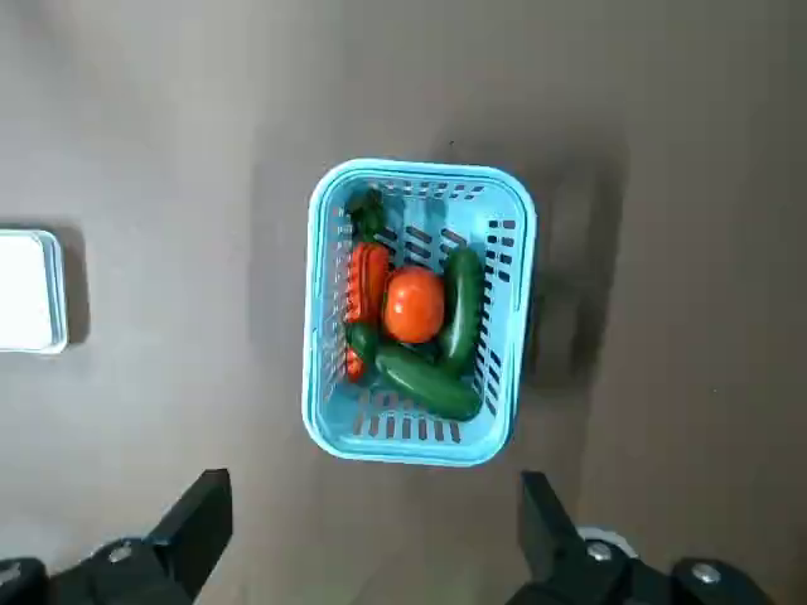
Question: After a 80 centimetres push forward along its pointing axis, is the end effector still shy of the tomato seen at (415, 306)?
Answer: no

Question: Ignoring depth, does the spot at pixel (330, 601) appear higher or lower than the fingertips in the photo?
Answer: lower

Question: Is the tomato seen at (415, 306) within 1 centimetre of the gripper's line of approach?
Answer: no

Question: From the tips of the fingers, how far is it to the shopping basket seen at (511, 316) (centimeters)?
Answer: 30.8 centimetres

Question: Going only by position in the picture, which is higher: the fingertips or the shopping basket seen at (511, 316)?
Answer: the shopping basket seen at (511, 316)

